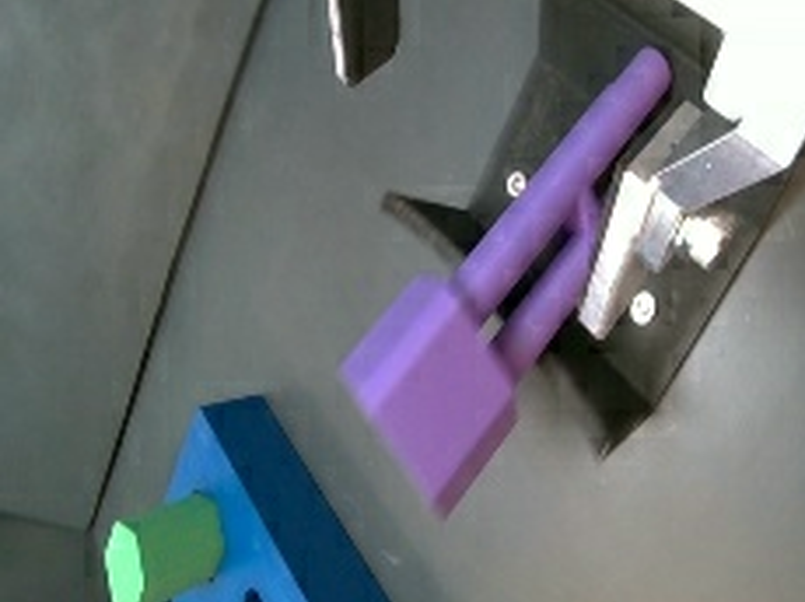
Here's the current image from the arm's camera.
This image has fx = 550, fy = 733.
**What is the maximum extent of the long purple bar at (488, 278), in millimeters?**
Approx. 107 mm

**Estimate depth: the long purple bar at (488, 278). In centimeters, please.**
Approx. 18.8 cm

